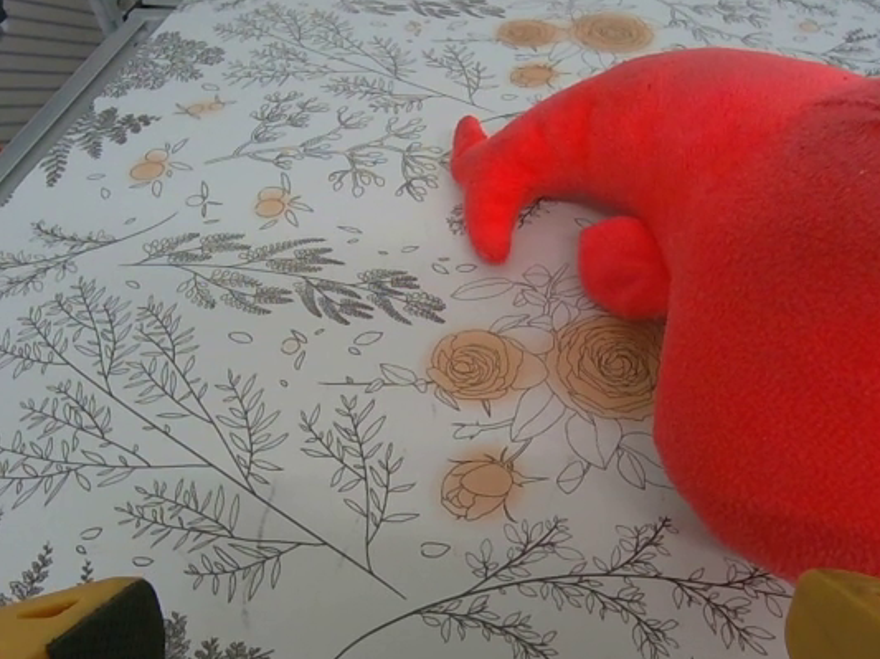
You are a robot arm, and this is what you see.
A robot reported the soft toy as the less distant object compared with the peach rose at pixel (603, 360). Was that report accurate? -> Yes.
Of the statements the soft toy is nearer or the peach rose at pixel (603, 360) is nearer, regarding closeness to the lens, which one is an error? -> The peach rose is nearer.
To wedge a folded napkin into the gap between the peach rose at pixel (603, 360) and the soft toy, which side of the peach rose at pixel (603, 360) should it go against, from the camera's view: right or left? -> Right.
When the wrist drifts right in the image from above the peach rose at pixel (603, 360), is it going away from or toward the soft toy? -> Toward.
